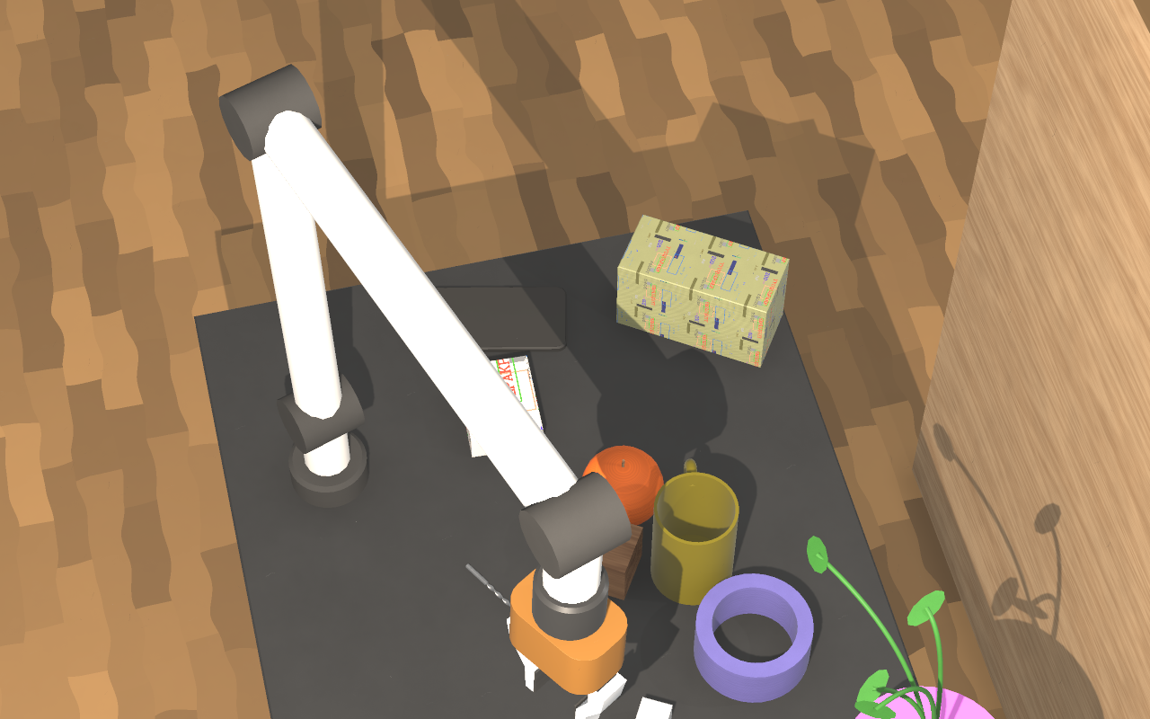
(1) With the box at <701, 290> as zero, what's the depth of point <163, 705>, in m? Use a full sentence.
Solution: The offset in depth of point <163, 705> relative to the box at <701, 290> is 0.52 metres.
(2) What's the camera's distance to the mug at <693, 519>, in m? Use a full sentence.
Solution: The mug at <693, 519> has a depth from the camera of 2.28 metres.
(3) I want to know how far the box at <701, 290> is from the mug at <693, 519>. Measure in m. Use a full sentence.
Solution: A straight line from the box at <701, 290> to the mug at <693, 519> would be 0.22 metres long.
